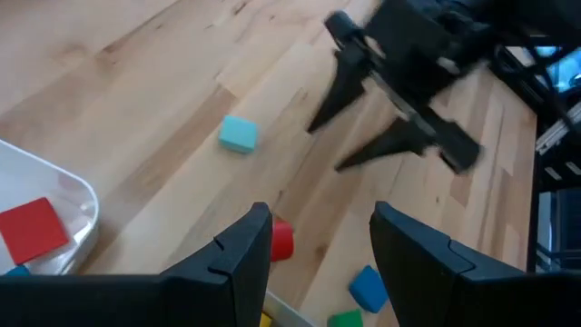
[request] Can you tell how far point 119,285 is from the camera in mm?
[reply] 36 mm
[request] Identify whichever of point 273,104 and point 337,311 lies farther from the camera.
[reply] Point 273,104
[request] please estimate depth for point 260,282
Give it in mm.
[reply] 83 mm
[request] Any idea how far point 337,311 is from point 273,104 in mm?
[reply] 241 mm
[request] Can you tell me whether point 319,224 or point 486,198 is closer to the camera?
[reply] Point 319,224
